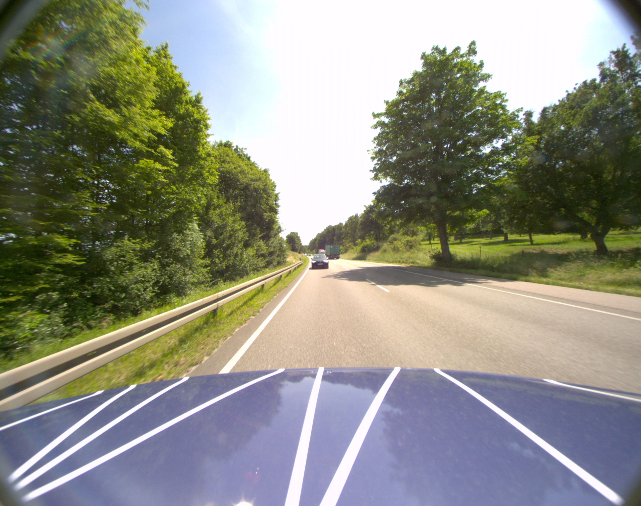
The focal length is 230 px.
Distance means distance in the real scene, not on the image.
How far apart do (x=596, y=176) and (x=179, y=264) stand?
3038 cm

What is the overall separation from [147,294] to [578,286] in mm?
18057

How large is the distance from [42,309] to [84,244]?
2104mm

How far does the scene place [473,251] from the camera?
30634mm

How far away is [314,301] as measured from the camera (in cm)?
791

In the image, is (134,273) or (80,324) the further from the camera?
(134,273)

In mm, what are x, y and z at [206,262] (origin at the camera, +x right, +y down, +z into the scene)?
(-6329, 351, 12363)

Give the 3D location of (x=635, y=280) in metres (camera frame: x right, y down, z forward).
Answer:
(13.65, 1.07, 9.79)

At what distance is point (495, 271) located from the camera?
653 inches

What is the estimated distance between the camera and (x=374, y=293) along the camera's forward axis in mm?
9177

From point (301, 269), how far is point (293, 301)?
14.9 metres

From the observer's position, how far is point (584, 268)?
468 inches

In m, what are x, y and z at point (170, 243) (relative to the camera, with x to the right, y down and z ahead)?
(-5.96, -0.45, 8.85)

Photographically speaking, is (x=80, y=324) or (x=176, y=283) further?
(x=176, y=283)

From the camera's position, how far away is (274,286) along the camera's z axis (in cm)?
1147

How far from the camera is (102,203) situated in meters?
8.63

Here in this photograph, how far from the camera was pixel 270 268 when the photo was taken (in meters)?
20.4

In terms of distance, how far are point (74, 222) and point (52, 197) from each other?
80 cm

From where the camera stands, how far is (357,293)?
9458mm

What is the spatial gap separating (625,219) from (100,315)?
34056mm

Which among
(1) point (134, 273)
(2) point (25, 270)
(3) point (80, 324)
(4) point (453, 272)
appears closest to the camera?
(2) point (25, 270)

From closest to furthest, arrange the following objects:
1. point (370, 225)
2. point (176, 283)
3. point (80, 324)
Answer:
point (80, 324), point (176, 283), point (370, 225)
